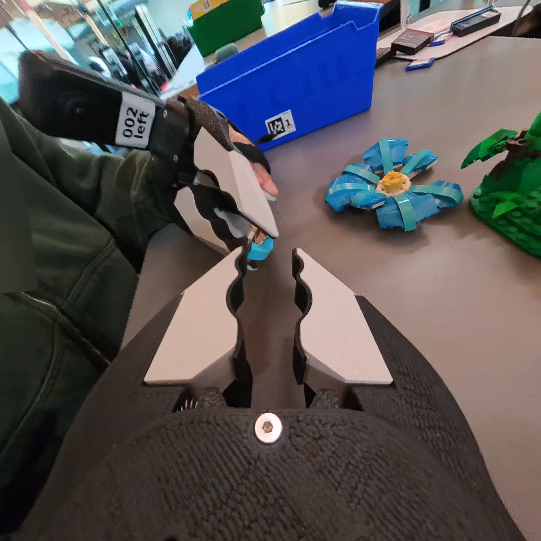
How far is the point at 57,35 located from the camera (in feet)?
13.894

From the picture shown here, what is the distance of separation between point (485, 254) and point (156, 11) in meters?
6.991

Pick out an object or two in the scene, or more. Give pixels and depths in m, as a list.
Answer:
- blue brick flower [392,187]: 0.207 m
- grey table [410,292]: 0.158 m
- green brick plant [512,204]: 0.159 m
- blue bin [292,88]: 0.304 m

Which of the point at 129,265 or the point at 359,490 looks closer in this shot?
the point at 359,490

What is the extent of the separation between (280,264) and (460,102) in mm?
294

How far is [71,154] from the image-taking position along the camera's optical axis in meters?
0.313

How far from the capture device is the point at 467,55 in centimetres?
33.2

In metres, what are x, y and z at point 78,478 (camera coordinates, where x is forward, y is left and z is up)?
(0.046, 0.039, -0.042)

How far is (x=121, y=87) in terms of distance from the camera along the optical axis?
0.549 ft

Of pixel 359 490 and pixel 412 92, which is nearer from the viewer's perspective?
pixel 359 490

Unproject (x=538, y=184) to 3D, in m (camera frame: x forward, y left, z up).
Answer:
(0.159, -0.187, 0.060)

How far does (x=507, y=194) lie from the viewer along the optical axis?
0.165 metres

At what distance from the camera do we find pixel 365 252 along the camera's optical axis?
0.191 meters

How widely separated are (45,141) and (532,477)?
19.64 inches

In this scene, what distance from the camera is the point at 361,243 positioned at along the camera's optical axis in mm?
198

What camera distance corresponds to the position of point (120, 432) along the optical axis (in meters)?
0.053

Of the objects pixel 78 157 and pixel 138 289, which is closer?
pixel 138 289

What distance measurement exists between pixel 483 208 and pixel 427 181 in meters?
0.058
